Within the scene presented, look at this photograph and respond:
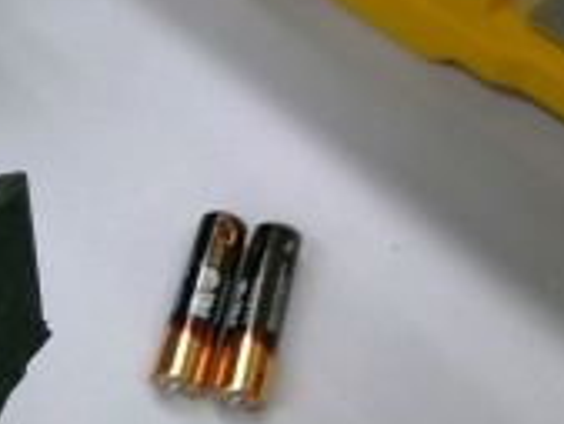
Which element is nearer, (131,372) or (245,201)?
(131,372)

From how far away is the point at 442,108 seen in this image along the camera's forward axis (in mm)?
239

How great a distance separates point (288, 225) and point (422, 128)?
57 millimetres

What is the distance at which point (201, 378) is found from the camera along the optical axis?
18.2cm

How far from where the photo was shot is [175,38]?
0.848ft

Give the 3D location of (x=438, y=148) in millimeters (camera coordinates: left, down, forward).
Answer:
(-50, -20, 230)

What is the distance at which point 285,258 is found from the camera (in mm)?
197

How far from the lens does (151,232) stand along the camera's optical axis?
0.213 m

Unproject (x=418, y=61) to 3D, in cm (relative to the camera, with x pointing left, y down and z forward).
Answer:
(-4.8, -5.3, 25.1)

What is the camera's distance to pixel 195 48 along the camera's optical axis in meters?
0.255

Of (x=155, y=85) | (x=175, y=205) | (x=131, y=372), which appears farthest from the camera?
(x=155, y=85)

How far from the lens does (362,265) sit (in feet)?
0.678

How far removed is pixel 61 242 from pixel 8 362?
0.127 meters

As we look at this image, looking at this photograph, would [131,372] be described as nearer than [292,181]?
Yes

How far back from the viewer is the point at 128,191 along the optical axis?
0.222m

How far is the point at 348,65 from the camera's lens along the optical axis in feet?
0.822

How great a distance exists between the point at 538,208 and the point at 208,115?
0.353 feet

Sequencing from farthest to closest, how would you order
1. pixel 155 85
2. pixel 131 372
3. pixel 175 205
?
pixel 155 85, pixel 175 205, pixel 131 372

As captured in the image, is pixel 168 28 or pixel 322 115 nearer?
pixel 322 115

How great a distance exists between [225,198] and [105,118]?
53 mm

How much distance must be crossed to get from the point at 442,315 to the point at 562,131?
3.12 inches

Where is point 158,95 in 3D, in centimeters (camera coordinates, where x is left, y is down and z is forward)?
(4.2, -4.0, 24.4)

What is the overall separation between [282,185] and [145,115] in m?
0.054
